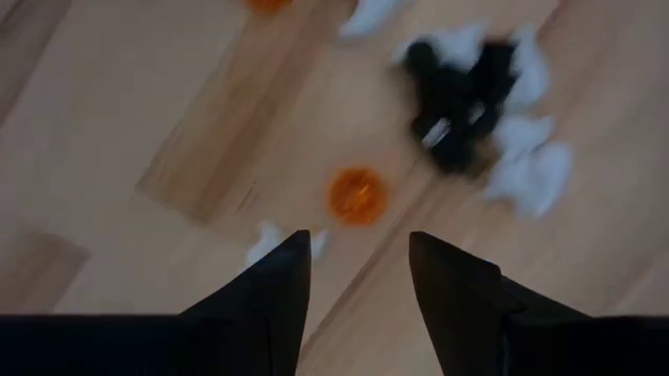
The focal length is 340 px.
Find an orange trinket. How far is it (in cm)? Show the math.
Position in the image: (356, 195)
Edges: (328, 196), (387, 196)
Span in the image = 387 - 328 = 59 px
Real span: about 2.4 cm
Depth = focal length * real span / span in the image = 340 * 2.4 / 59 = 13.8 cm
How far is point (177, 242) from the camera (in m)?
0.126
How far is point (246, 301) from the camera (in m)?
0.062
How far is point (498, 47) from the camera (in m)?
0.129
